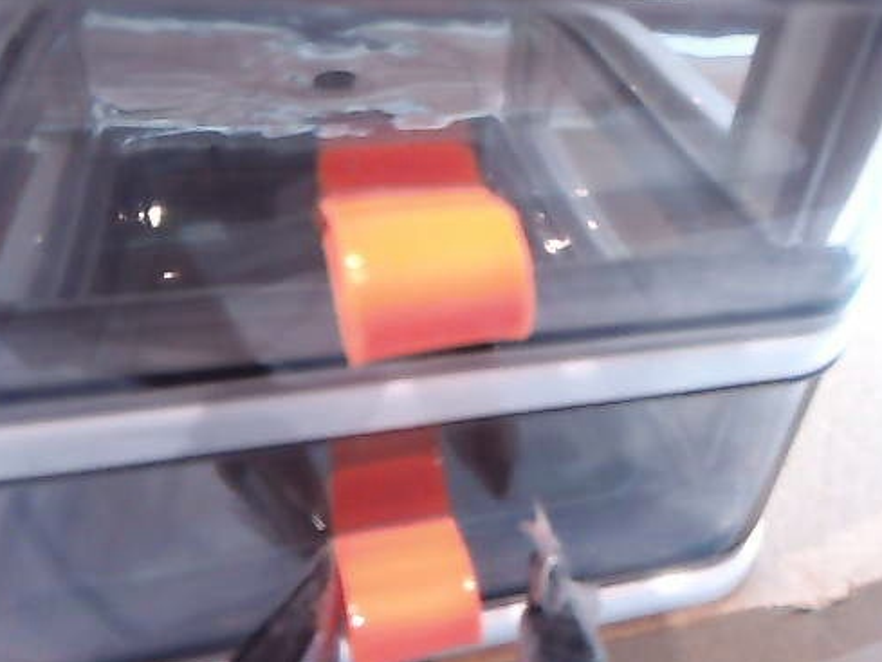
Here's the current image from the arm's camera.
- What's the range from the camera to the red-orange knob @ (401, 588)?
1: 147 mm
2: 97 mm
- 2
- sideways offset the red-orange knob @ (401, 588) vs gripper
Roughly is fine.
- left: 4 mm
